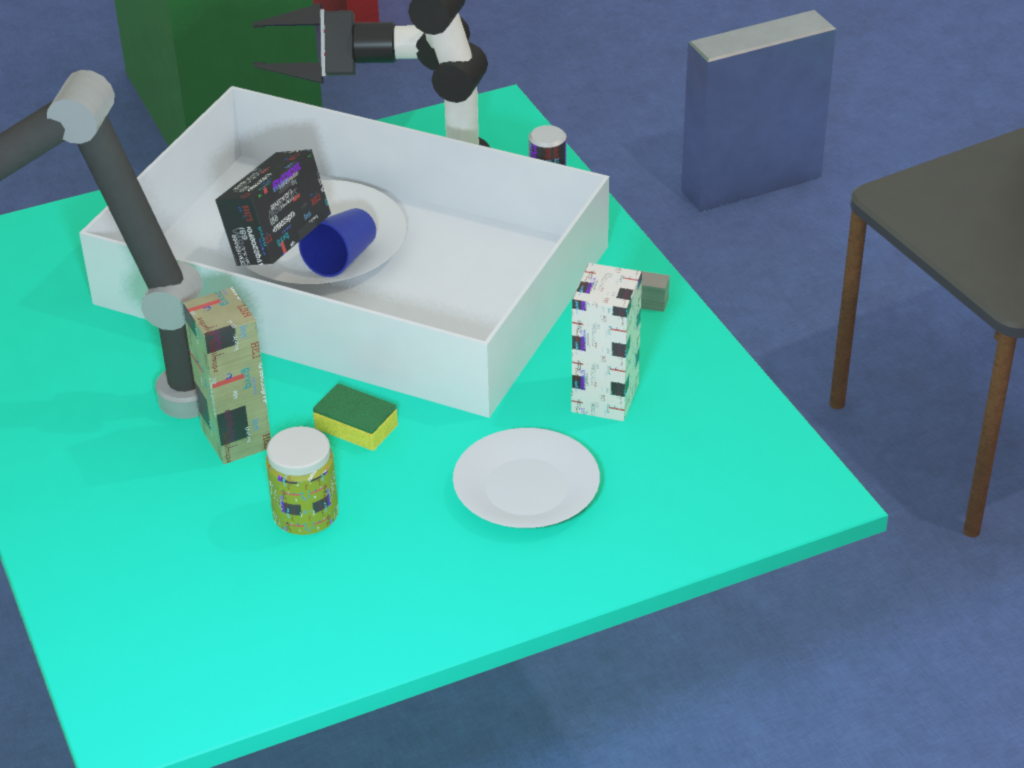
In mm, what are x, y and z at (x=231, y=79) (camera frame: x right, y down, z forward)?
(-567, -615, 4033)

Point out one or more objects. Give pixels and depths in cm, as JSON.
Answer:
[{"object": "sponge", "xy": [355, 416], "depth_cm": 250.2}, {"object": "jar", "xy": [302, 481], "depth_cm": 232.7}]

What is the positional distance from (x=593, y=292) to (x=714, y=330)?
29.1 cm

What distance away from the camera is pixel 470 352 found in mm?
2491

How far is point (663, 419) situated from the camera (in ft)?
8.34

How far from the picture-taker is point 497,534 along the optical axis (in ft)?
7.83

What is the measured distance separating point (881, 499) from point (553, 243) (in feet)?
3.02

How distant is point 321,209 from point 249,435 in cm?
38.6

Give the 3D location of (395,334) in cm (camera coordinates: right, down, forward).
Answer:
(-14.8, -6.3, 252.8)

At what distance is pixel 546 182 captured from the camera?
279.5 cm

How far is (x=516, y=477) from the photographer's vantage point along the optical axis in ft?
8.06

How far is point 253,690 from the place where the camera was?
86.82 inches

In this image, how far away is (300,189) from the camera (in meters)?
2.67

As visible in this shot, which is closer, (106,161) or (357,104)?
(106,161)

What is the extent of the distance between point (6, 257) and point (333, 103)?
1682 mm

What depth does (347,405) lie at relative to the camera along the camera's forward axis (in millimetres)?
2518

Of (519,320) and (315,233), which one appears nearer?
(519,320)

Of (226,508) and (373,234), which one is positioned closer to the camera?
(226,508)
